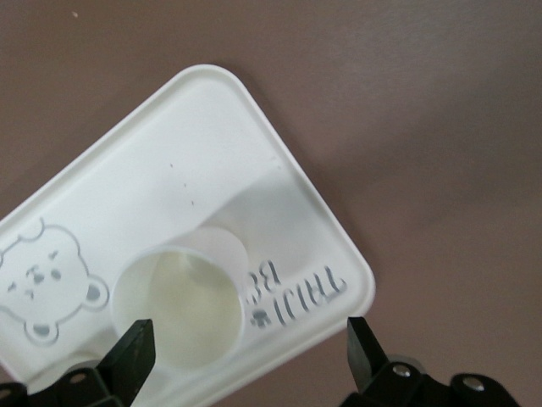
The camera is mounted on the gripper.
depth at the cup: 25.2 cm.
lateral move to align with the cup: 5.9 cm left.
